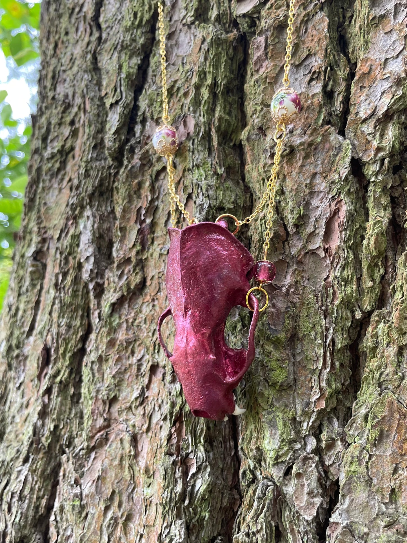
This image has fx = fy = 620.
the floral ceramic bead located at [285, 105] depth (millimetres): 209
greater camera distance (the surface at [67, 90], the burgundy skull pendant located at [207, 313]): surface at [67, 90]
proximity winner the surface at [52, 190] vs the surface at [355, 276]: surface at [355, 276]
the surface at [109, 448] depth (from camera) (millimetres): 229
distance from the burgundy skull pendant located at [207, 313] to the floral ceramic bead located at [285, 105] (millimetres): 75
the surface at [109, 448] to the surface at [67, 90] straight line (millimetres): 158
